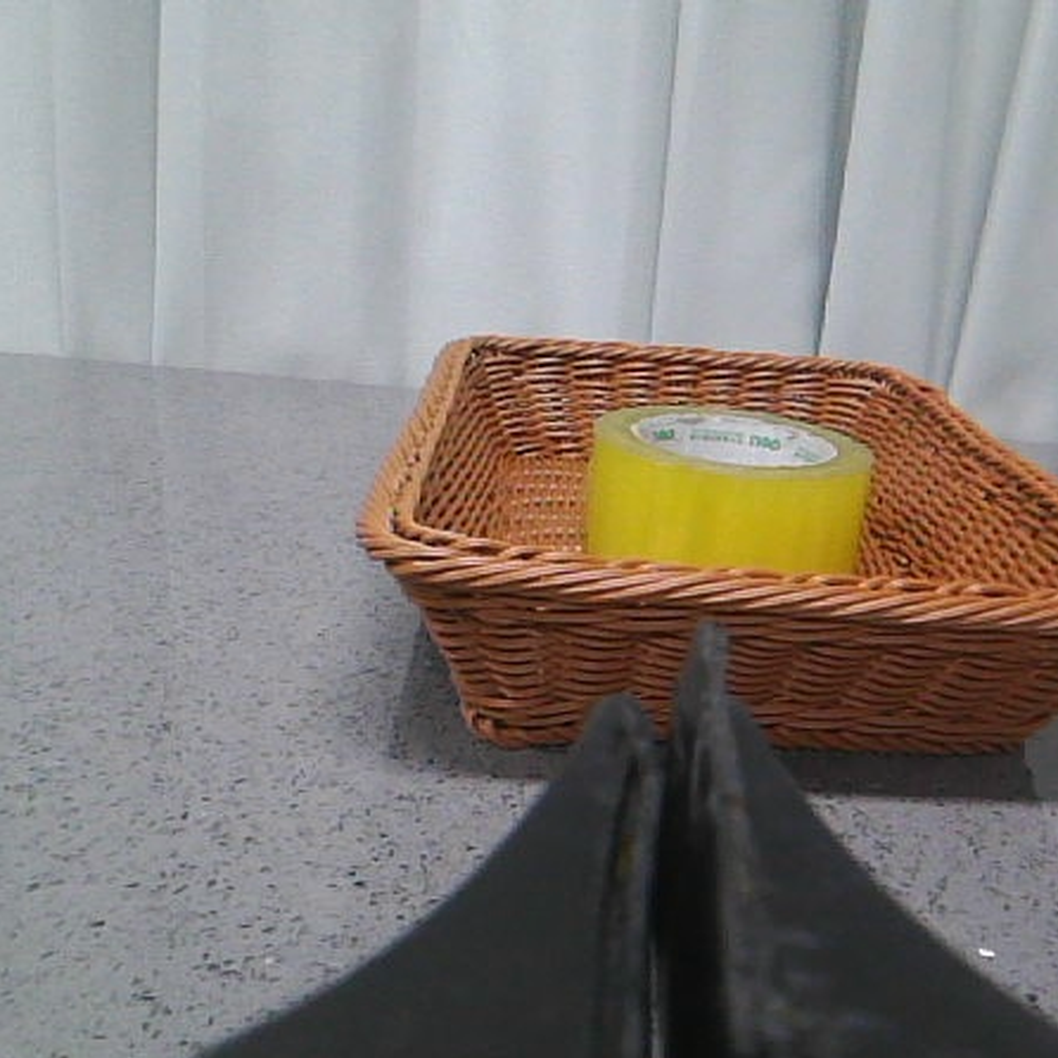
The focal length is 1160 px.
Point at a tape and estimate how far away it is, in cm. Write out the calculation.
Location: (717, 487)
Edge pixels: (589, 474), (865, 502)
Size in pixels = sqrt((865 - 589)^2 + (502 - 474)^2) = 277 px
True size: about 10.5 cm
Distance from the camera = focal length * true size / size in pixels = 1160 * 10.5 / 277 = 44.0 cm
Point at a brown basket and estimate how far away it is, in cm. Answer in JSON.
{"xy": [1002, 594], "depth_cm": 31.1}
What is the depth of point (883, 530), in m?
0.53
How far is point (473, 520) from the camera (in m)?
0.43
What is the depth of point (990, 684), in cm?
32.9
